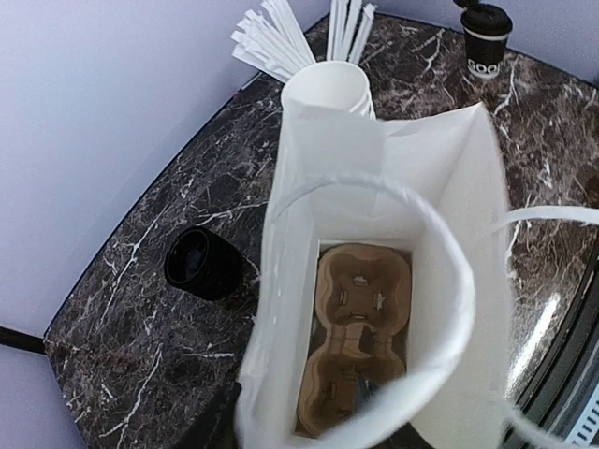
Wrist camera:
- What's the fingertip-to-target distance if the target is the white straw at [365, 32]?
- 37.9 centimetres
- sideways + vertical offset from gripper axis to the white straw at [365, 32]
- right 8.3 centimetres and up 16.4 centimetres
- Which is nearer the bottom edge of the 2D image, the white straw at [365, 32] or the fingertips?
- the fingertips
